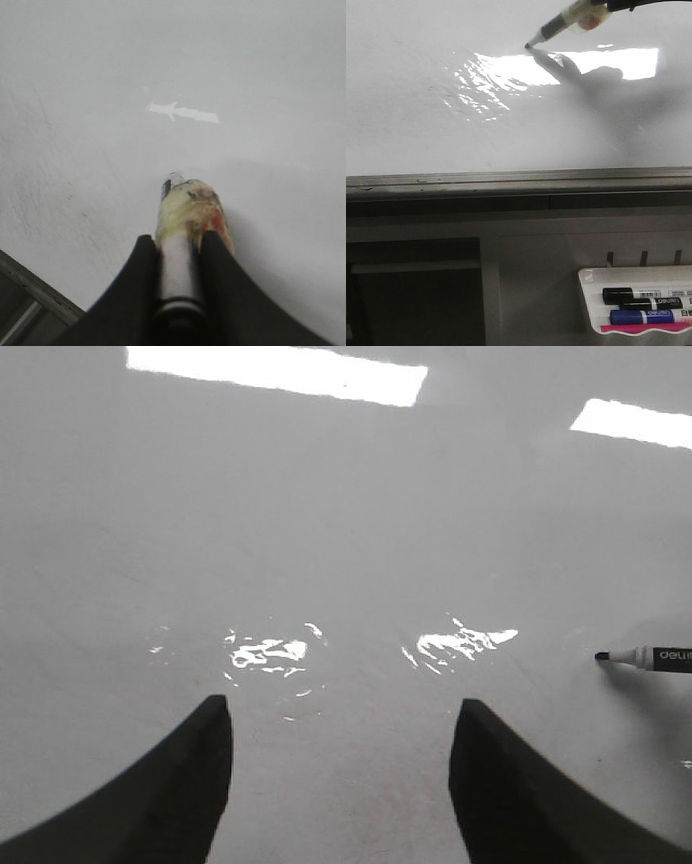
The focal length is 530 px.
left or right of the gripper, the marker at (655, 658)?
right
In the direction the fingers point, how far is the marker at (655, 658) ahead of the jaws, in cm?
18
